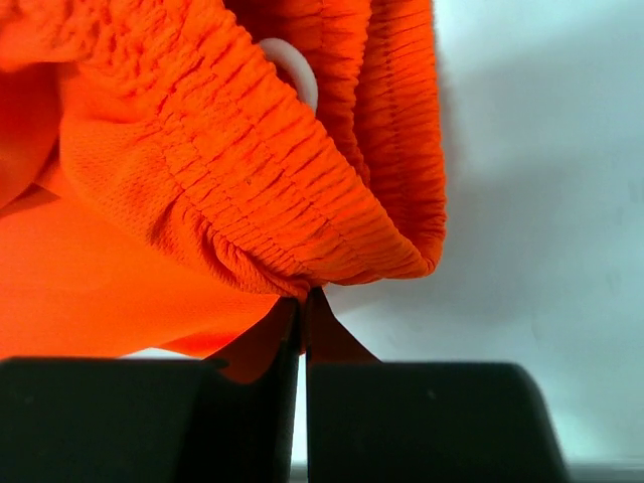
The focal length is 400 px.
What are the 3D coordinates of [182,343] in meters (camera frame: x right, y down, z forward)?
(-0.066, 0.046, 0.186)

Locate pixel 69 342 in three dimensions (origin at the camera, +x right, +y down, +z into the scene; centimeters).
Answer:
(-12.4, 4.7, 19.1)

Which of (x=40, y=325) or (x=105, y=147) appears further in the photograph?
(x=40, y=325)

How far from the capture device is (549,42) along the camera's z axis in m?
0.112

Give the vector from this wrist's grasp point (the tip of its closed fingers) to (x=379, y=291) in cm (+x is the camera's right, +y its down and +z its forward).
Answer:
(3.2, 0.3, 2.7)

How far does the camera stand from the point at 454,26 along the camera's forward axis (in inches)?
4.57

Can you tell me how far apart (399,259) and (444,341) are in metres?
0.083

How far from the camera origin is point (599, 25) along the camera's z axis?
107 millimetres

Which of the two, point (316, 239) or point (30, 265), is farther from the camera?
point (30, 265)

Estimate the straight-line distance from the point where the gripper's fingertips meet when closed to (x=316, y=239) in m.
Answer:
0.042

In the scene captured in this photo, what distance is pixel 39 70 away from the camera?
0.368 feet

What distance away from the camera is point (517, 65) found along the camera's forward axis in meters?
0.117

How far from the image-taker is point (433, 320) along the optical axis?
0.580 ft

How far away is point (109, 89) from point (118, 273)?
89 mm

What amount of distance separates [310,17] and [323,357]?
3.56 inches

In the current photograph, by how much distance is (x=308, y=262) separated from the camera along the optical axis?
0.117 m

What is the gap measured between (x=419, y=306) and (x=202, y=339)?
0.101 m

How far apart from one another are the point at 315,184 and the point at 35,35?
0.247 feet

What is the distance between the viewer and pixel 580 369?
16.9 centimetres

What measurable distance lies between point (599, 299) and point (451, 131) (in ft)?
0.288

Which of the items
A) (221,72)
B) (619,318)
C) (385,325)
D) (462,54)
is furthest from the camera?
(385,325)

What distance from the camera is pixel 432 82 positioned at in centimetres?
12.0

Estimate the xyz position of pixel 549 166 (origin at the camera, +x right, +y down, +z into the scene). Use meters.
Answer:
(0.075, -0.027, 0.129)

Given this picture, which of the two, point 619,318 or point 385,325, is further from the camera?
point 385,325

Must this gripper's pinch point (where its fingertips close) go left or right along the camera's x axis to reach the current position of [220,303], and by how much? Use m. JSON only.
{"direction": "left", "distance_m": 0.036}

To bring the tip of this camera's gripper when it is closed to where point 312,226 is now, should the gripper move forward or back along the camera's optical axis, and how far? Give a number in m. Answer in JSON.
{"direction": "back", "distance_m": 0.040}

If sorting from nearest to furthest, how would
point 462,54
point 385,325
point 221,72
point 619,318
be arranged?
point 221,72, point 462,54, point 619,318, point 385,325
